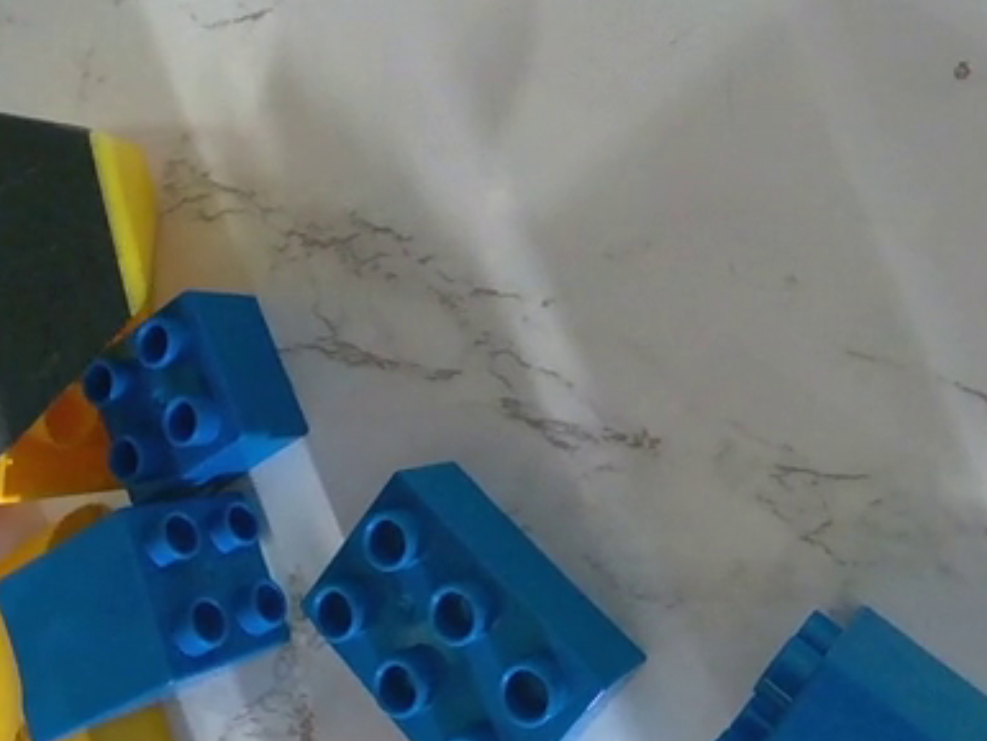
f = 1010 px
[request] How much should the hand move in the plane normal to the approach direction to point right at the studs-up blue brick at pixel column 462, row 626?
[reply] Left by 0.008 meters, then down by 0.043 meters
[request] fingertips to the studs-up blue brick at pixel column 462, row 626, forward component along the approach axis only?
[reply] Around 0.050 meters
